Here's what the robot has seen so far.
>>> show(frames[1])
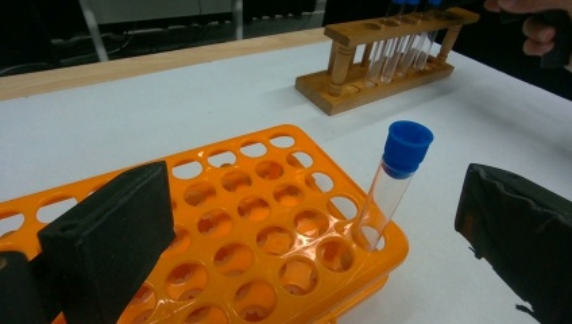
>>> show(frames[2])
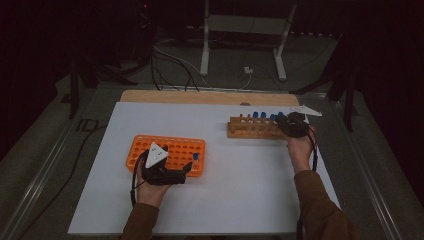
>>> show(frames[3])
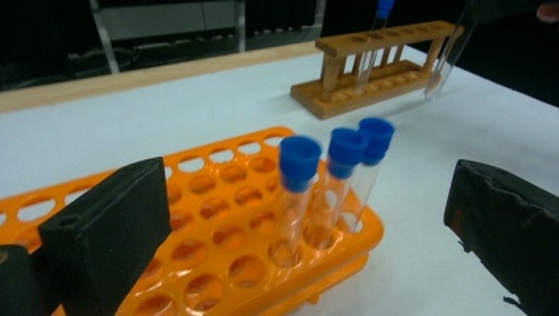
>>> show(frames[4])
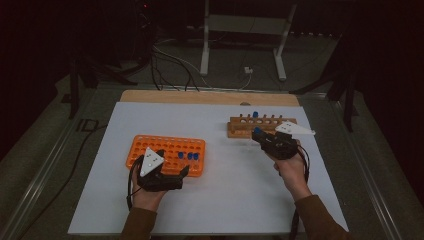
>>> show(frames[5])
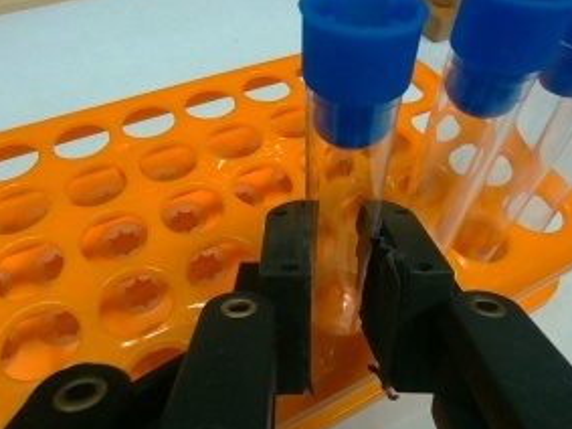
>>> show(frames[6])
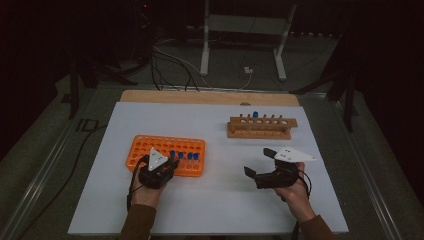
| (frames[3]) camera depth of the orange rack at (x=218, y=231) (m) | 0.16 |
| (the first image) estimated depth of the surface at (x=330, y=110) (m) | 0.32 |
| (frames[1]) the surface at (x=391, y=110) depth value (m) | 0.35 |
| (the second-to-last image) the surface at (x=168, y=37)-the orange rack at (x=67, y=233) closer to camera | orange rack at (x=67, y=233) |
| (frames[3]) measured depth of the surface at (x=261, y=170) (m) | 0.21 |
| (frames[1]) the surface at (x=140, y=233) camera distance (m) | 0.07 |
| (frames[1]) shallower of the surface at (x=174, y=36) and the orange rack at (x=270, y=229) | orange rack at (x=270, y=229) |
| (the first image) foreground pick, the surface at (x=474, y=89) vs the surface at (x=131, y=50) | surface at (x=474, y=89) |
